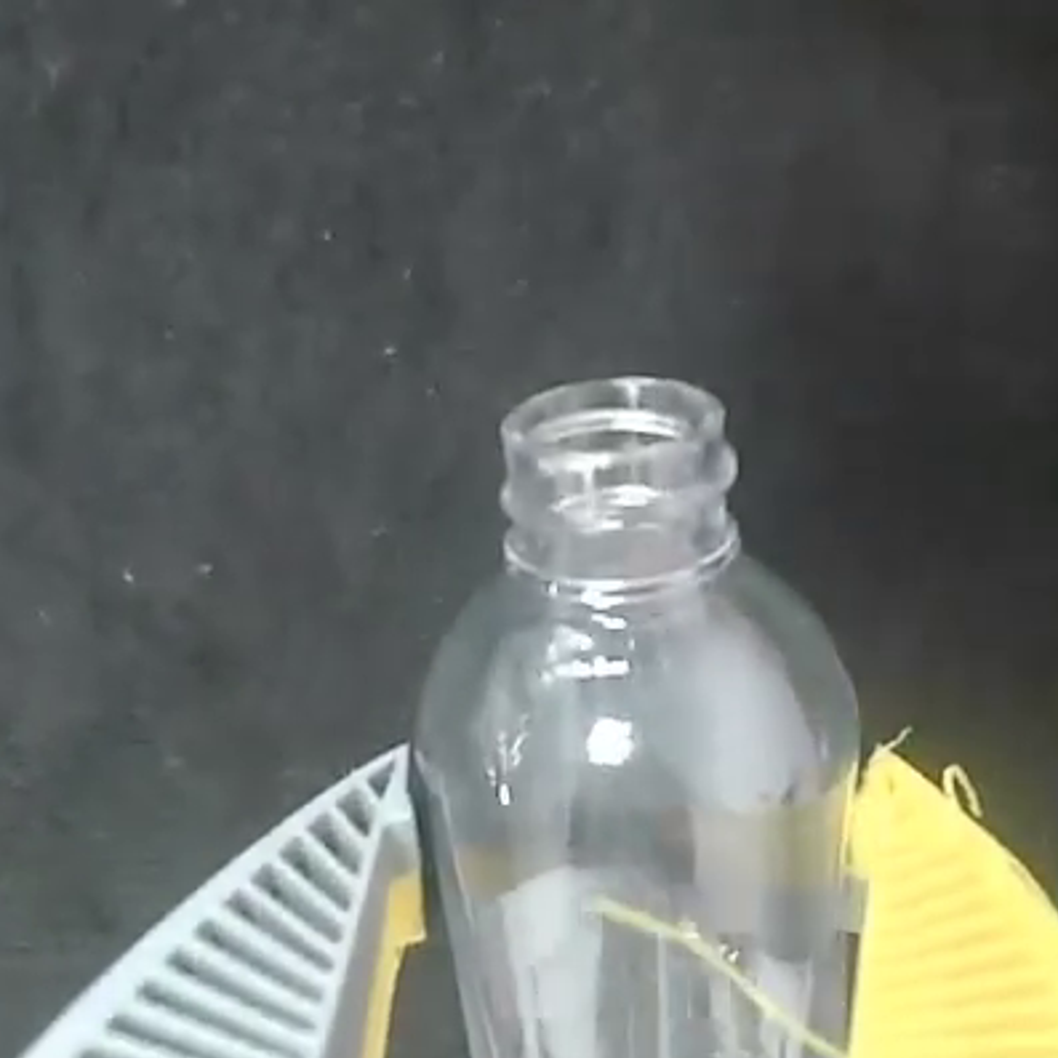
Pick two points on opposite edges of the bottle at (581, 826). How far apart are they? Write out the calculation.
Real size ≈ 4.2 cm
Opposite edges: (422, 826), (843, 826)
Size in the image = 843 − 422 = 421 px
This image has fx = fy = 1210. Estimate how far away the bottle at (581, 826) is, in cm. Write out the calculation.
Distance = focal length × real size / size in the image = 1210 × 4.2 / 421 = 12.1 cm
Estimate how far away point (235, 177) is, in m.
0.15
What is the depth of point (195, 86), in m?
0.15
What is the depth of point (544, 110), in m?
0.15
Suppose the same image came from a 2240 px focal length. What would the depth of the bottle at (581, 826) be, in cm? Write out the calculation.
Distance = focal length × real size / size in the image = 2240 × 4.2 / 421 = 22.3 cm
